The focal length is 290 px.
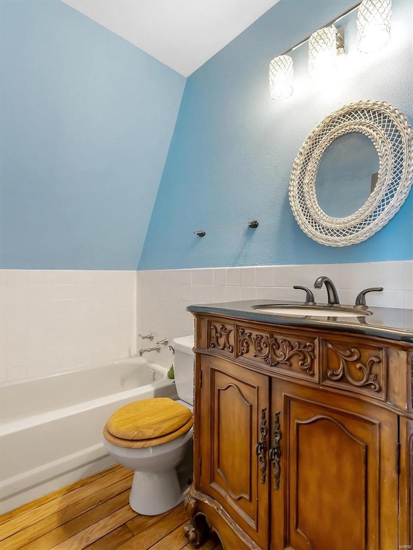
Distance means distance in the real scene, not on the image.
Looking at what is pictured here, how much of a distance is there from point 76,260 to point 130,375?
1151 mm

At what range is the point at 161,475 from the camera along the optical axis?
151 centimetres

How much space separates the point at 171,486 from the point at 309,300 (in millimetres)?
1223

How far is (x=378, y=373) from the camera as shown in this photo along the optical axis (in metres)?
0.67

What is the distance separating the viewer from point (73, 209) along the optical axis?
86.4 inches

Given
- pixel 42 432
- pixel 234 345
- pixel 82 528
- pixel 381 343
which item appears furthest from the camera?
pixel 42 432

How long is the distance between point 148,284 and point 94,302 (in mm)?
513

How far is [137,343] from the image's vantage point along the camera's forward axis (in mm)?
2889

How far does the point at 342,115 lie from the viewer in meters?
1.25

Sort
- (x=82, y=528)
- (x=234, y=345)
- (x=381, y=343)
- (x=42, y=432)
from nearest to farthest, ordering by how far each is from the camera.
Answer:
(x=381, y=343), (x=234, y=345), (x=82, y=528), (x=42, y=432)

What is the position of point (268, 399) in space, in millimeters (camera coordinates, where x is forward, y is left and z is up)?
(922, -201, -401)

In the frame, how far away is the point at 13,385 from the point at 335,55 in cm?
278

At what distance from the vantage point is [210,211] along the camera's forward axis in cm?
201

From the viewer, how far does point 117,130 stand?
2.01 metres

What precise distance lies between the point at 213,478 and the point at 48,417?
3.56 ft

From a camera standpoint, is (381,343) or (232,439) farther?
(232,439)

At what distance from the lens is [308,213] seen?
4.54ft

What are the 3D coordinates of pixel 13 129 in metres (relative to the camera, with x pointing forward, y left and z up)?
(1.69, 1.14, 0.86)

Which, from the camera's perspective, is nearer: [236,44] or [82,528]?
[82,528]

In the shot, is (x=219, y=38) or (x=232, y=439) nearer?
(x=232, y=439)

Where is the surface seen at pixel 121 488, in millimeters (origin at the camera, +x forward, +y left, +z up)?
(1653, 490, -1234)

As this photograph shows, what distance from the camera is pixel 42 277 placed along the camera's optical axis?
2.33 metres

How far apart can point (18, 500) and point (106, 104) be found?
7.80 feet
